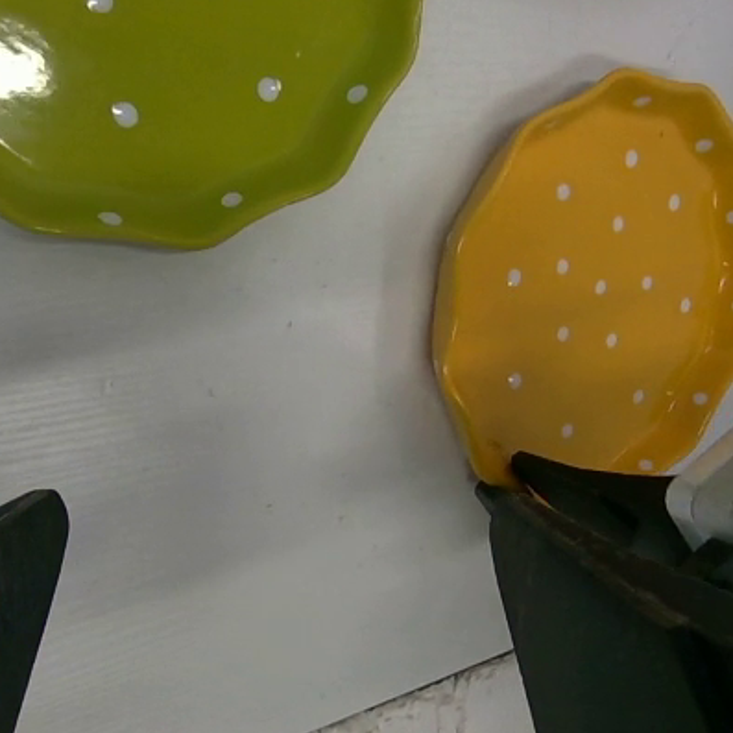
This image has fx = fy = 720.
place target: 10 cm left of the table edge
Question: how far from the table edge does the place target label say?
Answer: The label says 10 cm.

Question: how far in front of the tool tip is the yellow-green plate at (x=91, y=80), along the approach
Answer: 12.9 cm

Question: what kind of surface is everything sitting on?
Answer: a flat white surface

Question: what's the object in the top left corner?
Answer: green plate with white dots

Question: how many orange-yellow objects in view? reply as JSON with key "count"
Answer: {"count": 1}

